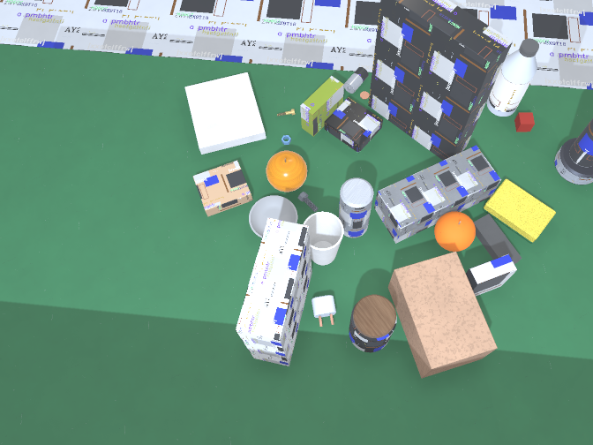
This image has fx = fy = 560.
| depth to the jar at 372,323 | 81.0 centimetres |
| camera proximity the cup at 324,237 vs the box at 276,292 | the box |
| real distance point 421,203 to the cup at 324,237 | 17.6 centimetres |
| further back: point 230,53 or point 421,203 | point 230,53 |
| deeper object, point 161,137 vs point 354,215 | point 161,137 |
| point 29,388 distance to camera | 91.4 centimetres |
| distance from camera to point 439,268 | 86.0 centimetres |
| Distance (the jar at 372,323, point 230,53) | 148.3 centimetres |
